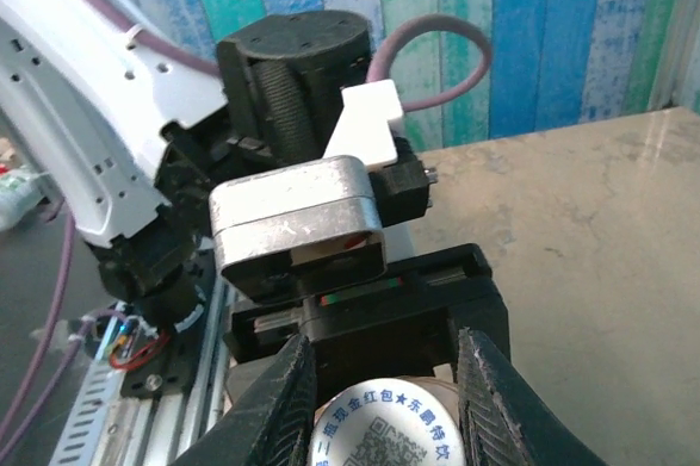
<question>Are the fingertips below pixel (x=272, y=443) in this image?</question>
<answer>no</answer>
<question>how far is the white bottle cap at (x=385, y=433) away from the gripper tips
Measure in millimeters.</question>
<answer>17 millimeters</answer>
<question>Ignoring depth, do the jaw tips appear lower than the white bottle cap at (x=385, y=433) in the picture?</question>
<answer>no</answer>
